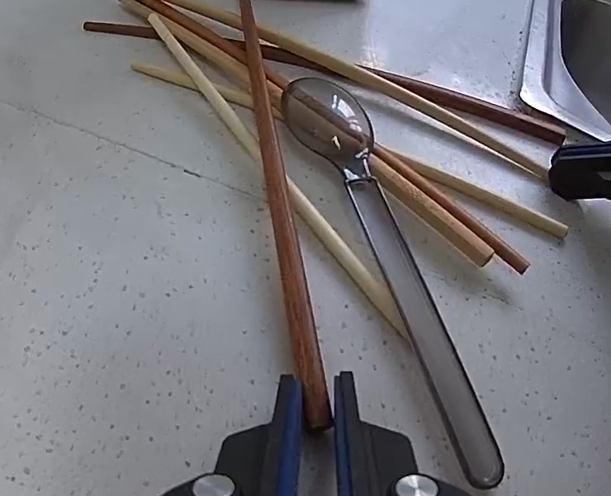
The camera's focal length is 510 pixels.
What's the distance from my viewpoint to the point at <327, 200>?
A. 56 centimeters
B. 17 centimeters
C. 26 centimeters
D. 38 centimeters
Answer: B
Which is closer to where the photo was taken from, the point at <461, 289> or the point at <35, 370>?
A. the point at <35, 370>
B. the point at <461, 289>
Answer: A
Give me the difference in range between the point at <581, 190> and the point at <59, 411>, the first being farther.
A. 2 centimeters
B. 1 centimeter
C. 6 centimeters
D. 3 centimeters
Answer: C
farther from camera: the point at <337, 111> or the point at <461, 307>?
A. the point at <337, 111>
B. the point at <461, 307>
Answer: A
Measure the straight-line distance from the point at <327, 200> to the point at <59, 411>.
A. 11 centimeters
B. 6 centimeters
Answer: A
